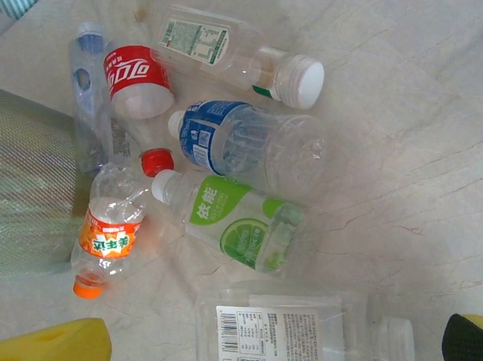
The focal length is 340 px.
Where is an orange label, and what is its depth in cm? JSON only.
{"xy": [106, 240], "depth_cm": 33.5}
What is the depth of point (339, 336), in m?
0.226
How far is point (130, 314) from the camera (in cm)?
37.7
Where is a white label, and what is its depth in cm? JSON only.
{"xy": [270, 349], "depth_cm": 24.5}
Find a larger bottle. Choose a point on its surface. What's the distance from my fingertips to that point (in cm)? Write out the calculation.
Where the fingertips would meet: at (276, 333), depth ≈ 9.3 cm
Larger bottle: at (195, 40), depth ≈ 28.9 cm
Forward = object depth - fingertip depth = 28.9 - 9.3 = 19.6 cm
Right of the fingertips ≈ -6.6 cm
Down from the fingertips ≈ -17.8 cm
Total distance = √(forward² + right² + down²) = √(19.6² + (-6.6)² + (-17.8)²) = 27.3 cm
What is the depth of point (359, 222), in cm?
27.4
